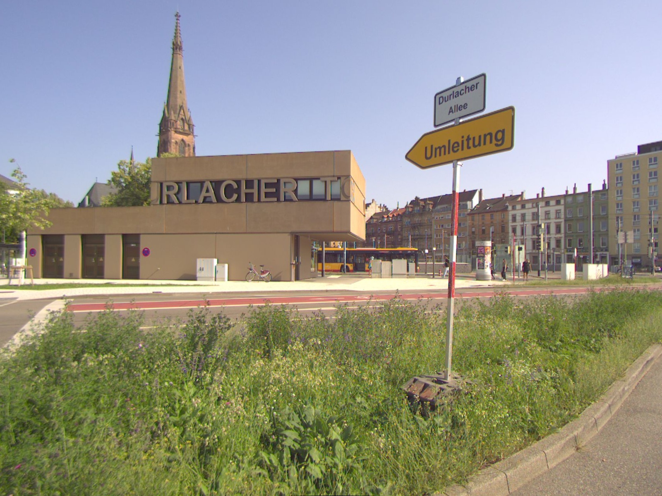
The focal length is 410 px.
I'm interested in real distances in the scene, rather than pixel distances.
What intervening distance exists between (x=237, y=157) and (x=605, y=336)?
72.8 feet

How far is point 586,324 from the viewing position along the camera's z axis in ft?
24.4

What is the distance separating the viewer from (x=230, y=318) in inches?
372

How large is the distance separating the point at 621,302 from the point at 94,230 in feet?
93.7

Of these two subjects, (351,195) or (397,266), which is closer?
(351,195)

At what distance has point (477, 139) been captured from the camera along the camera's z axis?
131 inches

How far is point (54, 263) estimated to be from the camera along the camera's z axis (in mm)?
27647

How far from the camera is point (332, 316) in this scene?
6.54m

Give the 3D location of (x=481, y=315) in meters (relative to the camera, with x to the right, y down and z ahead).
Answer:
(2.67, 1.16, 7.20)

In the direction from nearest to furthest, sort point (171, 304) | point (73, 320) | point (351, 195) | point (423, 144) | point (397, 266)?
point (423, 144), point (73, 320), point (171, 304), point (351, 195), point (397, 266)

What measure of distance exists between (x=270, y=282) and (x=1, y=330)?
1312 cm

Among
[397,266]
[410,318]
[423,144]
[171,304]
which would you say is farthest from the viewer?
[397,266]

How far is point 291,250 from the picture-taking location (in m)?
24.9

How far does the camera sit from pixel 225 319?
9.27 meters

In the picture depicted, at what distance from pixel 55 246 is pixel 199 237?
35.1 feet

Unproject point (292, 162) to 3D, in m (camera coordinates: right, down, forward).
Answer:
(-2.32, -4.93, 24.49)

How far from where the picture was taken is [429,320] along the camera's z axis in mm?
6645

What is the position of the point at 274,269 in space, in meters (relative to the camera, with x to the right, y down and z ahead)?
(-3.44, 1.23, 24.58)

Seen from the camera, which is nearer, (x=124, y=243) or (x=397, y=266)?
(x=124, y=243)

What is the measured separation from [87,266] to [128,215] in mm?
4458

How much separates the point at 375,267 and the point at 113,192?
218 feet

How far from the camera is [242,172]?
25.1 metres

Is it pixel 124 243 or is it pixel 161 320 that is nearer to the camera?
pixel 161 320
